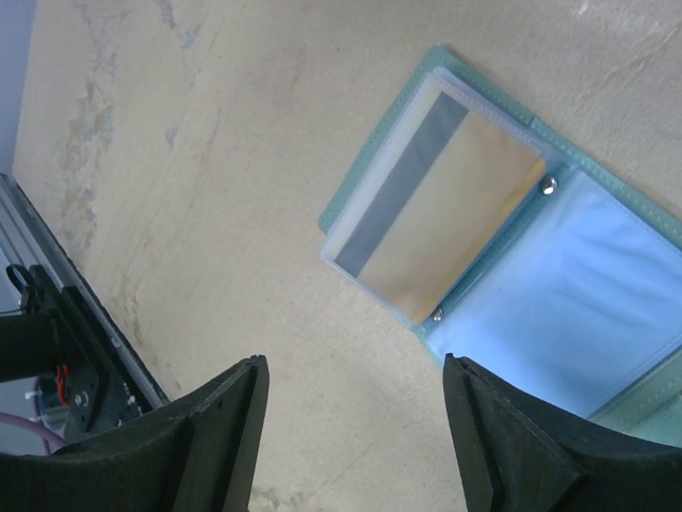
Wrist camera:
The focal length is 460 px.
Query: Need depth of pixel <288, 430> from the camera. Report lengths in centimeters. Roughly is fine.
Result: 27 cm
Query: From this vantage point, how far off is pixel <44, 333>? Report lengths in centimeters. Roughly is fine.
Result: 46 cm
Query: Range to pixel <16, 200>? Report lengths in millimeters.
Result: 584 mm
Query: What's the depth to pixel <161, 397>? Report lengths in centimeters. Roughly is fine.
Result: 37 cm
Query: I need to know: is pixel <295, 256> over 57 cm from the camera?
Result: nope
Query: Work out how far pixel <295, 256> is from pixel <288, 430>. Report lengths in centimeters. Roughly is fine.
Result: 10 cm
